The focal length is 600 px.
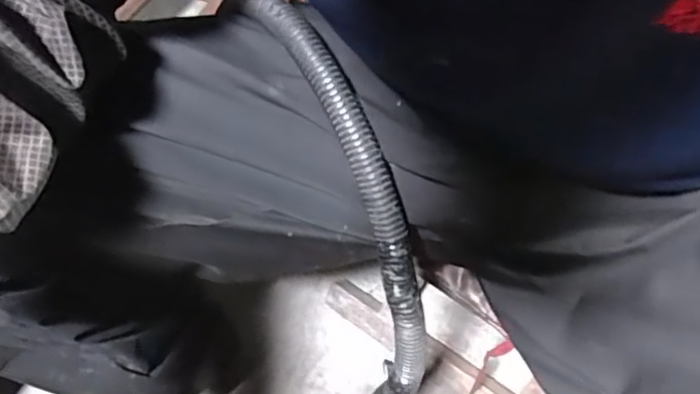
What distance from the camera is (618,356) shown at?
1.095 feet

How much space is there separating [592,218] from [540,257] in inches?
1.48

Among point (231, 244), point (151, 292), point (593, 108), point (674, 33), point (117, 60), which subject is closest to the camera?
point (674, 33)

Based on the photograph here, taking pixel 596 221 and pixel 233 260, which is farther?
pixel 233 260

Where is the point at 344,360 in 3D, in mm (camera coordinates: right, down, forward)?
(-6, 181, 671)

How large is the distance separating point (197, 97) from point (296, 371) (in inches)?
16.28

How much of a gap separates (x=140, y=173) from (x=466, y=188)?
18.1cm

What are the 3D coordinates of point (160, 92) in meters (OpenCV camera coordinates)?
(-0.106, -0.058, 0.337)

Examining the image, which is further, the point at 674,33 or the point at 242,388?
the point at 242,388

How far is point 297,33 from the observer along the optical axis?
359 mm

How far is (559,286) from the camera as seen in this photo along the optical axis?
36.3 cm

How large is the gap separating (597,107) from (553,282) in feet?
0.561

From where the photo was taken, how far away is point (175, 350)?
1.742 ft

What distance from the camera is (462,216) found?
1.161 ft

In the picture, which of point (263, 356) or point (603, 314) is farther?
point (263, 356)

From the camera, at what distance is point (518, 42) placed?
0.749 feet

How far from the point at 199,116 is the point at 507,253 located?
20.0cm

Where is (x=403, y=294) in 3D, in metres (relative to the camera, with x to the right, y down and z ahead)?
(0.033, 0.059, 0.366)

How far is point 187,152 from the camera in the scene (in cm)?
33.9

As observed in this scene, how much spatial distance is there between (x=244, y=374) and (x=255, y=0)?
0.434 metres

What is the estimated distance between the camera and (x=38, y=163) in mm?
248

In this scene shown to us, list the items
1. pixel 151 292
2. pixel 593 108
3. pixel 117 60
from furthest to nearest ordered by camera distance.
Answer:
pixel 151 292
pixel 117 60
pixel 593 108

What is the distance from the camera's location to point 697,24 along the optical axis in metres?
0.172
